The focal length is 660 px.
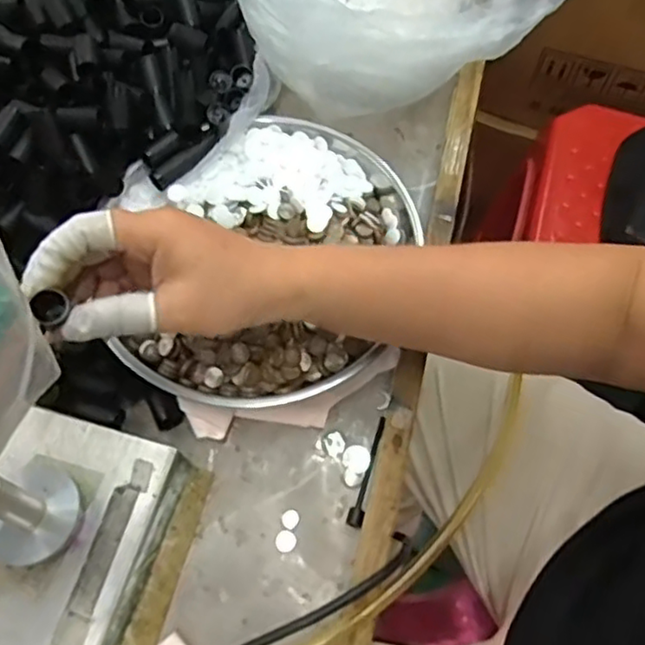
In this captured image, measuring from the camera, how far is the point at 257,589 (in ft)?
1.325

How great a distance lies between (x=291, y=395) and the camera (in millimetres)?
418

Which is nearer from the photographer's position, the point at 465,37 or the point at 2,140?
the point at 2,140

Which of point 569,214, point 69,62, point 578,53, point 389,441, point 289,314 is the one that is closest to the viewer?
point 289,314

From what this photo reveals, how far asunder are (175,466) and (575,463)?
27.8cm

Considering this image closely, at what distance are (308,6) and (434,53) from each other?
0.339ft

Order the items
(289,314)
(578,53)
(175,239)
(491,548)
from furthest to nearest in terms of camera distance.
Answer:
(578,53)
(491,548)
(289,314)
(175,239)

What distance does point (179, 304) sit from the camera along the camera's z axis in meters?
0.329

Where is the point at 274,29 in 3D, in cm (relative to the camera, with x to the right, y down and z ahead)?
(-3.6, -21.8, 46.9)

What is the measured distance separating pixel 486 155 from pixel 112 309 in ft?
2.735

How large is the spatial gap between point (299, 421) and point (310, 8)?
290 mm

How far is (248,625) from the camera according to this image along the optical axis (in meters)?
0.396

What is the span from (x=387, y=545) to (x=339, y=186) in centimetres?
24.9

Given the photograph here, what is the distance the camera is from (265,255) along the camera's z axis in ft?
1.141

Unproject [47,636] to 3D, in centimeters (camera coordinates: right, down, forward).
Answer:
(-13.6, 15.4, 35.1)

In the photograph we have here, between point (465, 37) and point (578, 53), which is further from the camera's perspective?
point (578, 53)

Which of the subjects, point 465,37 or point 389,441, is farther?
point 465,37

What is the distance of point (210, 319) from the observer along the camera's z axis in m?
0.337

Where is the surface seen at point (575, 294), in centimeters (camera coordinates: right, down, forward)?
(13.7, -1.6, 35.3)

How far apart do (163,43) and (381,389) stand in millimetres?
306

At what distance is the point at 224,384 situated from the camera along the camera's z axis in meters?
0.425

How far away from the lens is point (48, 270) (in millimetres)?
314

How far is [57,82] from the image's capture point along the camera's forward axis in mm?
455
